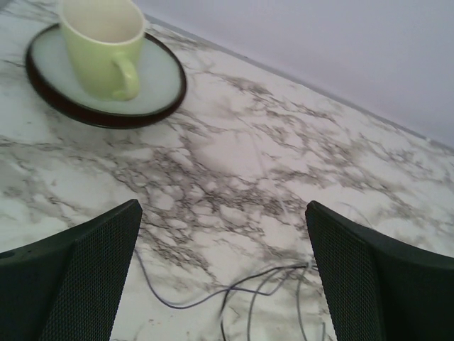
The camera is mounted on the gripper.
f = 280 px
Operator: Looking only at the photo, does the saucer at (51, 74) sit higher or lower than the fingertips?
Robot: In the photo, the saucer at (51, 74) appears higher than the fingertips.
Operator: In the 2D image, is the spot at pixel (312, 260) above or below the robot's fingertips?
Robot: In the 2D image, the spot at pixel (312, 260) is below the robot's fingertips.
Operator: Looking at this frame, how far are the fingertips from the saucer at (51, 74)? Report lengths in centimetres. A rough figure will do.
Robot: 31 cm, roughly.
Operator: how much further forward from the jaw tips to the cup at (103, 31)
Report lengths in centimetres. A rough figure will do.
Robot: Approx. 25 cm.
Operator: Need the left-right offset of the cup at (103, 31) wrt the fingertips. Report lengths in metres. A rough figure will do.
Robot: For the cup at (103, 31): 0.14 m left.
